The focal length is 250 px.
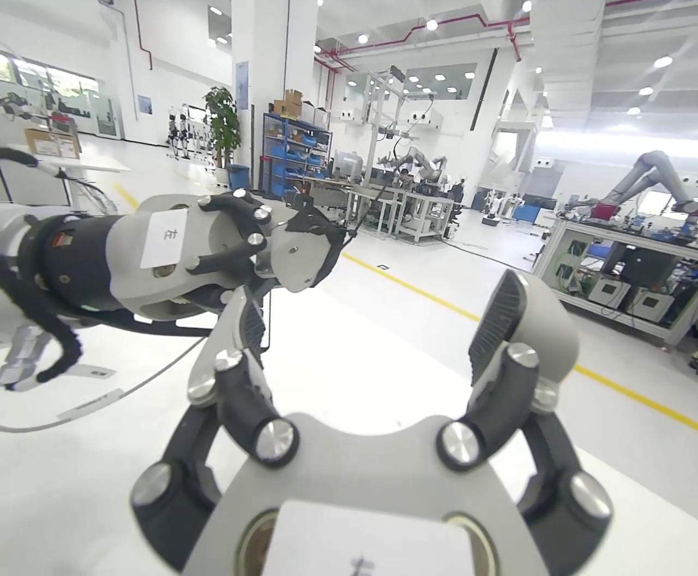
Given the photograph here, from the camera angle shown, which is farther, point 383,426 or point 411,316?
point 411,316

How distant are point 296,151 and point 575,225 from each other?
4.389 meters

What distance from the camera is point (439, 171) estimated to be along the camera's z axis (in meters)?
3.895

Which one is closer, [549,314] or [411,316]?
[549,314]

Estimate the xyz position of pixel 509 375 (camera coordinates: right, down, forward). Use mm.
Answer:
(38, 29, 66)

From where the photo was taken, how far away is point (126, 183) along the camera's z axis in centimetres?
334.8

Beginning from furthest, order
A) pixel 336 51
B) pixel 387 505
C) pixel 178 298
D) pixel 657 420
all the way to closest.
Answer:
pixel 336 51, pixel 657 420, pixel 178 298, pixel 387 505

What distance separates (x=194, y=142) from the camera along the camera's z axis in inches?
198.03

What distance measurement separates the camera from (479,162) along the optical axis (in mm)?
5750

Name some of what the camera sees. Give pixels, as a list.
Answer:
- zip tie [352, 232]

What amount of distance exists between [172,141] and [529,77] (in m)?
7.801

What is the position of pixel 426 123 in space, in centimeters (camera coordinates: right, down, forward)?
(139.3, -359.2, 596.7)

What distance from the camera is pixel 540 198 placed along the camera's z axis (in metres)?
5.432

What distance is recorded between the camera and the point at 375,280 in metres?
2.465

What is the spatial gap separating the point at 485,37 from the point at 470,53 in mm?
483

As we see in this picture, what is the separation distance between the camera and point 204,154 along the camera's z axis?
503.6 cm

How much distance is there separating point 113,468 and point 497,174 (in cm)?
691.9

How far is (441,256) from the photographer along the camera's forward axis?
3653 millimetres
